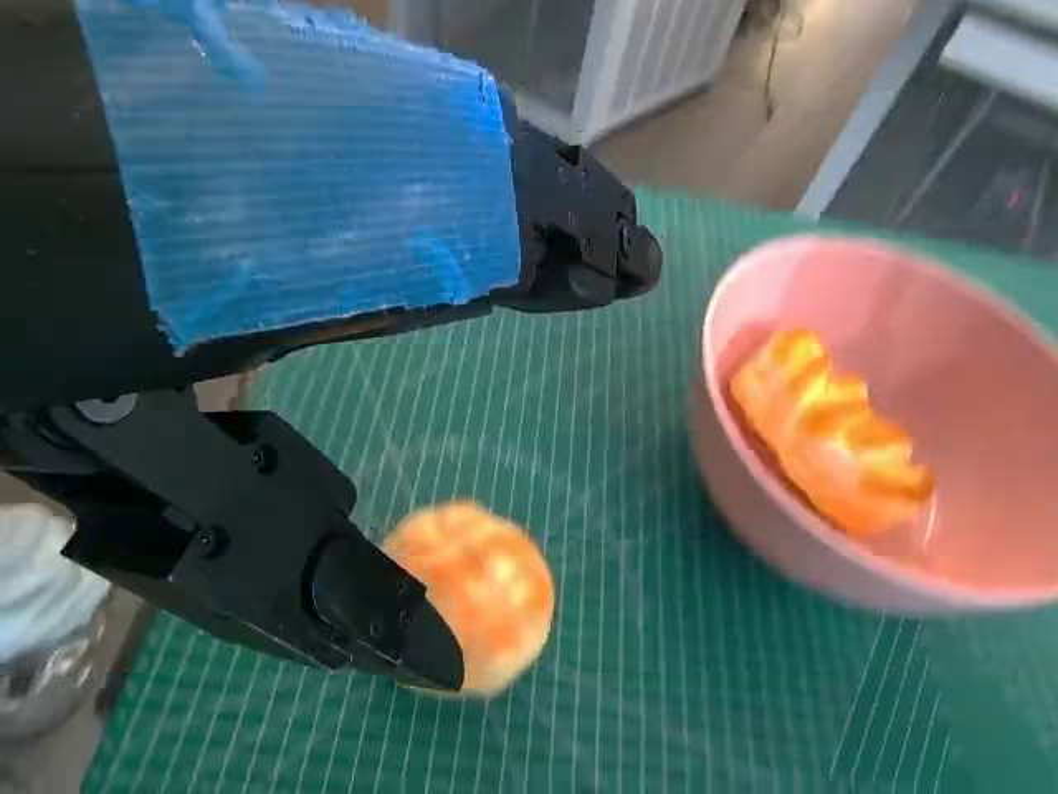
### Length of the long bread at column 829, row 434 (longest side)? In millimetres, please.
roughly 104 mm

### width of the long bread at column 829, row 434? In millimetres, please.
roughly 55 mm

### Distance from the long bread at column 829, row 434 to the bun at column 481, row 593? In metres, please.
roughly 0.176 m

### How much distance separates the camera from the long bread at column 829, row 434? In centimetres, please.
roughly 30.0 cm

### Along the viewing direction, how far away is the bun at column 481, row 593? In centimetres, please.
roughly 24.8 cm

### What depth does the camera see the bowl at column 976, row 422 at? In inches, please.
roughly 13.1 in

